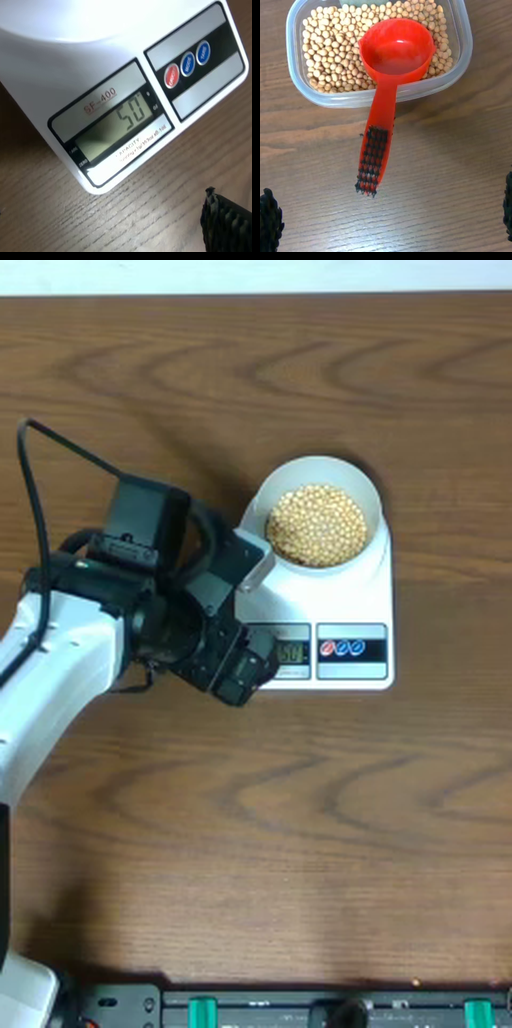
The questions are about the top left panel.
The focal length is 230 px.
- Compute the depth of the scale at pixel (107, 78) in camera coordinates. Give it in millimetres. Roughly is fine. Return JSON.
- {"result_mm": 136}
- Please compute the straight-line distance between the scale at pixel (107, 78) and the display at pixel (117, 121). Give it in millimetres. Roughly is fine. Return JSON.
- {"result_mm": 28}
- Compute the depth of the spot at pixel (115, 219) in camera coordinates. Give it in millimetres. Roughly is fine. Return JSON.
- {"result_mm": 166}
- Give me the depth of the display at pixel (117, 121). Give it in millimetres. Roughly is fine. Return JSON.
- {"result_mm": 143}
